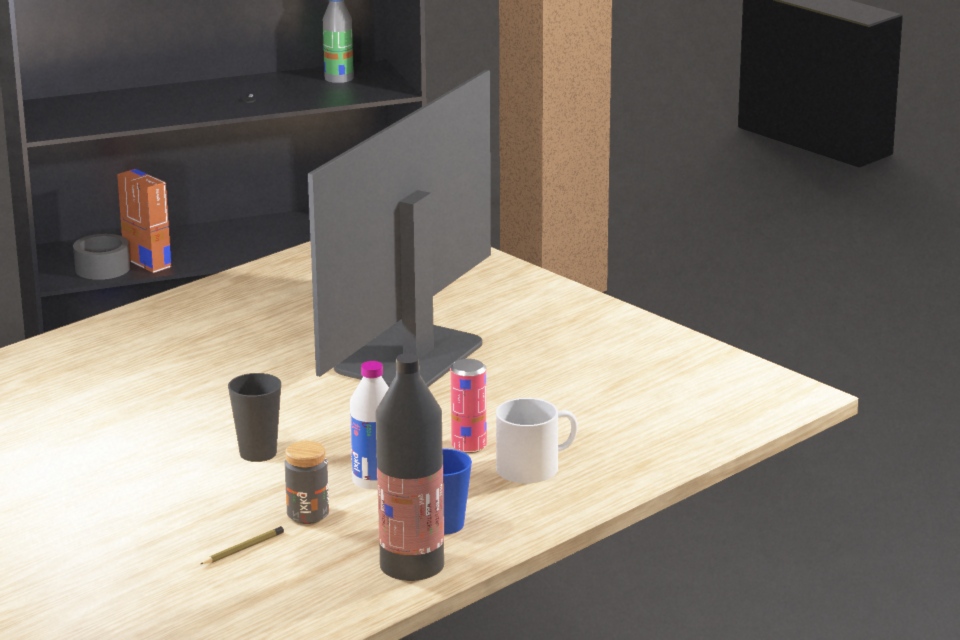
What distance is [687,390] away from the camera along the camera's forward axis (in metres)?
3.743

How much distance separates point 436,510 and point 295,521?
26.6cm

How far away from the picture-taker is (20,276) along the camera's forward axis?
4.458 metres

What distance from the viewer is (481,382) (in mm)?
3513

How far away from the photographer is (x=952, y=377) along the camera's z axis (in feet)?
17.164

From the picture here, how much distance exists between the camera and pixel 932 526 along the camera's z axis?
4638 mm

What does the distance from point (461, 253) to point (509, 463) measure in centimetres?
57.3

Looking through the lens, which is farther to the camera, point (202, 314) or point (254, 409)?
point (202, 314)

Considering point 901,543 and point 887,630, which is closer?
point 887,630

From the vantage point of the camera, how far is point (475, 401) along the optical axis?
351.9cm

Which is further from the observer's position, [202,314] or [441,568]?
[202,314]

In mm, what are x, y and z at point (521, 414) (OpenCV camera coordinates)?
(61, 139, 3522)

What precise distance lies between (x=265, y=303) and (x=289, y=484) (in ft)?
2.492

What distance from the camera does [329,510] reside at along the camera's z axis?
340.2cm

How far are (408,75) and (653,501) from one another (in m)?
1.267

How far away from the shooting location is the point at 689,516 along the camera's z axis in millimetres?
4680

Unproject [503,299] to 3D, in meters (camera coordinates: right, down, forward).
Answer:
(0.040, -0.035, 4.062)
